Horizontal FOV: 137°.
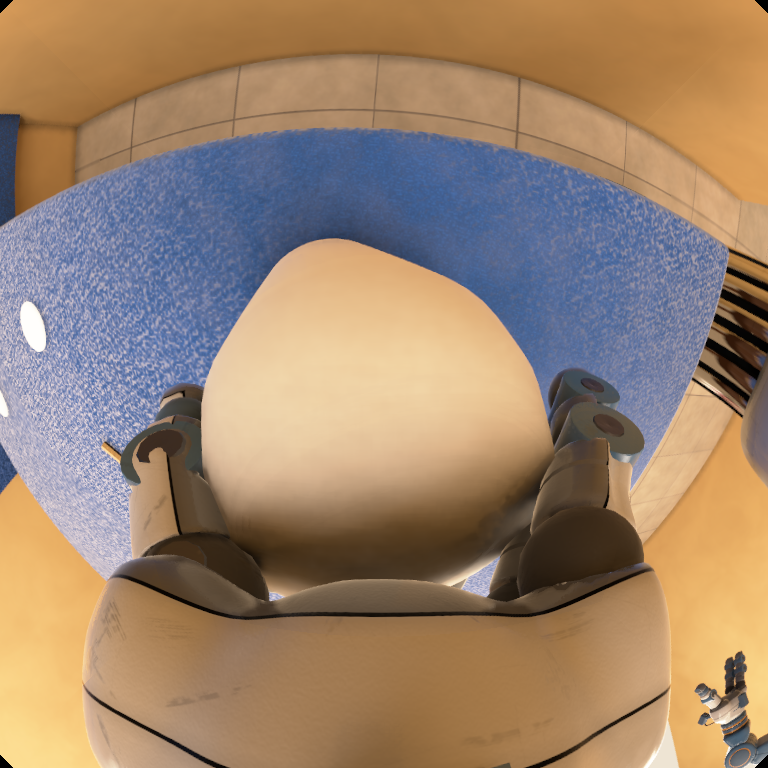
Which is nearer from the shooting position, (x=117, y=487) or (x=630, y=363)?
(x=630, y=363)

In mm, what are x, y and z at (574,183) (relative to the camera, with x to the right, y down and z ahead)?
(149, -157, 187)

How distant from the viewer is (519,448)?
0.06 metres

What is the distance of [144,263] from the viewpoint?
214 millimetres

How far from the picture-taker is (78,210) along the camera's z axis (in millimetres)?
178

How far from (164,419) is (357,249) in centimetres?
9.2

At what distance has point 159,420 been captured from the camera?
0.09 meters

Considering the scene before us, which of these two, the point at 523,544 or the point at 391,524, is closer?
the point at 391,524

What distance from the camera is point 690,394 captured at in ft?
3.74

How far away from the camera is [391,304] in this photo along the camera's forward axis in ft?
0.20

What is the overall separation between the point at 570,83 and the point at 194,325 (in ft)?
3.65

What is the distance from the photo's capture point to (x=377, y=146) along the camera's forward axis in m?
0.18

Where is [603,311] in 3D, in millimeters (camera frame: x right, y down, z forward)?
(198, -66, 239)

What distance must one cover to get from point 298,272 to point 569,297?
237 mm

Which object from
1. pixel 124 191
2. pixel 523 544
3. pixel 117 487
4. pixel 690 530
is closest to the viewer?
pixel 523 544

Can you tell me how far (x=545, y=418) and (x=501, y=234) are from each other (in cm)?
19.5

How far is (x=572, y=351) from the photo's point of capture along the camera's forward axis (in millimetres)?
259

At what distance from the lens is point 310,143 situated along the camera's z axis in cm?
17.9

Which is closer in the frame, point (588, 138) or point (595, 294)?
point (595, 294)

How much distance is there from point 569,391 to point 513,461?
0.04m

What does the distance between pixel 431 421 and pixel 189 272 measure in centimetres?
26.0

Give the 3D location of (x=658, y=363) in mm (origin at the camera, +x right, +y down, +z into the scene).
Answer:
(303, -23, 264)

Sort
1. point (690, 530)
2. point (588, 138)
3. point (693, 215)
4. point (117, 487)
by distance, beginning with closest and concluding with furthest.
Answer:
point (117, 487) < point (588, 138) < point (693, 215) < point (690, 530)
